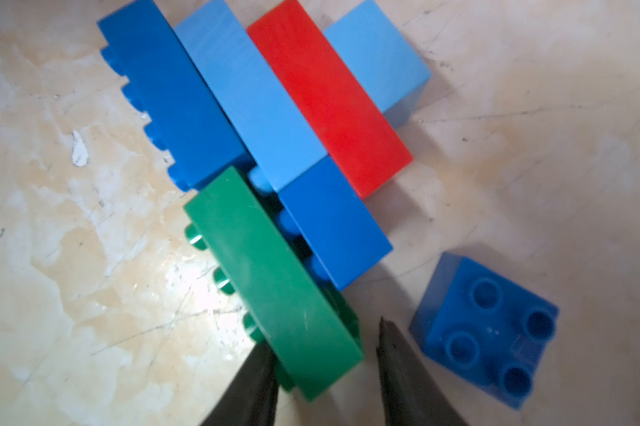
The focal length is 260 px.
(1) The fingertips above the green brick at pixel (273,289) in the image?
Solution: No.
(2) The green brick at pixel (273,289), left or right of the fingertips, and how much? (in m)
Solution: 0.016 m left, roughly.
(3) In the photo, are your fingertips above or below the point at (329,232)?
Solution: In the photo, the fingertips are below the point at (329,232).
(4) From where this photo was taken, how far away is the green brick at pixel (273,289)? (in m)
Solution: Its depth is about 0.077 m.
